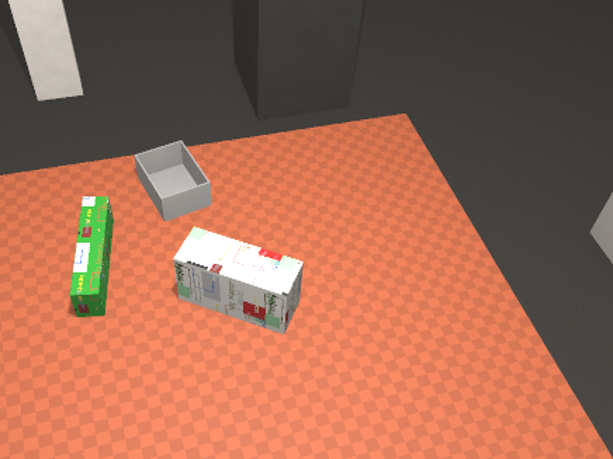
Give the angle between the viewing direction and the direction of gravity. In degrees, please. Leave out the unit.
42
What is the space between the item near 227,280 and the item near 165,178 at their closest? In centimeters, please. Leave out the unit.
12
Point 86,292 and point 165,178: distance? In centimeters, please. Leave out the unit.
31
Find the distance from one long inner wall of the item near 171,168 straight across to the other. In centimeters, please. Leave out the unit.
8
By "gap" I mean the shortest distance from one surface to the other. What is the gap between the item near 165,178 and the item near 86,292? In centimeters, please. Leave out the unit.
7
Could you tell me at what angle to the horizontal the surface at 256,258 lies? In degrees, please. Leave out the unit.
0
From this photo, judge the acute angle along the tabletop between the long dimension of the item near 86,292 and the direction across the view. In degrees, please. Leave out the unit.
84
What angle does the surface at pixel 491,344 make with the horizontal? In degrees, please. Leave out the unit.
0
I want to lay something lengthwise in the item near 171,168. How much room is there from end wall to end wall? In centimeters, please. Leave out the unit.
11
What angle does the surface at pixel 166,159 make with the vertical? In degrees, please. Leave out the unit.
0
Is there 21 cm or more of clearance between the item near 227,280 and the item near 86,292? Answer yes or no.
No.
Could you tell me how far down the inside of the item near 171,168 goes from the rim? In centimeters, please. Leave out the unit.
5
